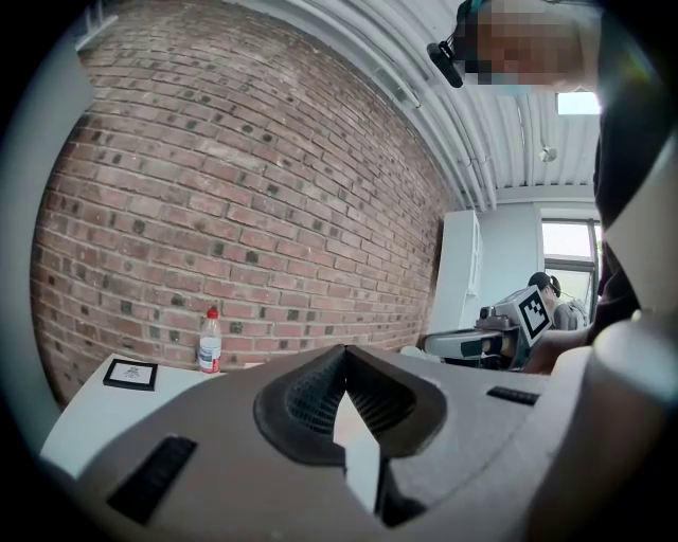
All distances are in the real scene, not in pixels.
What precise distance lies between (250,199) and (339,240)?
37.3cm

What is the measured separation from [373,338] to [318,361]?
87.3cm

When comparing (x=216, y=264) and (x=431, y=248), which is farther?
(x=431, y=248)

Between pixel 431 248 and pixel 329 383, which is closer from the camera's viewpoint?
pixel 329 383

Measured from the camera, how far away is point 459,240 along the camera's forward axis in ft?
3.672

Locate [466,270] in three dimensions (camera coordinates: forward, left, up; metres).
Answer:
(1.039, -0.960, -0.009)

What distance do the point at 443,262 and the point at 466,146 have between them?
1.204 meters

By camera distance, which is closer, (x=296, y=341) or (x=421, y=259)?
(x=296, y=341)

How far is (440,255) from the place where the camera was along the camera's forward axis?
4.492 ft

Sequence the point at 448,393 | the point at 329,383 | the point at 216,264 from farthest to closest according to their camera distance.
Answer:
the point at 216,264
the point at 329,383
the point at 448,393

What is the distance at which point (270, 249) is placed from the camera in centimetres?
50.4

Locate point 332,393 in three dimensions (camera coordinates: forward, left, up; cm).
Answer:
(8.7, 0.6, -7.9)

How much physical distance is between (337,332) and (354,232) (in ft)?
1.532

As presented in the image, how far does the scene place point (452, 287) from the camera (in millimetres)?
1095

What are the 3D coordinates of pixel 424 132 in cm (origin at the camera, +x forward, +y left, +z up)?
(110.7, -76.9, 126.2)

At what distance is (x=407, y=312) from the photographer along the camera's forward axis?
1.065m

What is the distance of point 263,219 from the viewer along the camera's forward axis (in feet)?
1.574

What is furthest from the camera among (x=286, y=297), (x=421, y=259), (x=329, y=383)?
(x=421, y=259)

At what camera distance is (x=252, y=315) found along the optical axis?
0.482m

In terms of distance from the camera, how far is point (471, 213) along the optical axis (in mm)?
1063

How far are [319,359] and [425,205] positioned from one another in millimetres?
1362

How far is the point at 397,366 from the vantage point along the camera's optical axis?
0.073 metres

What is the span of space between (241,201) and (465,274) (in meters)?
1.424
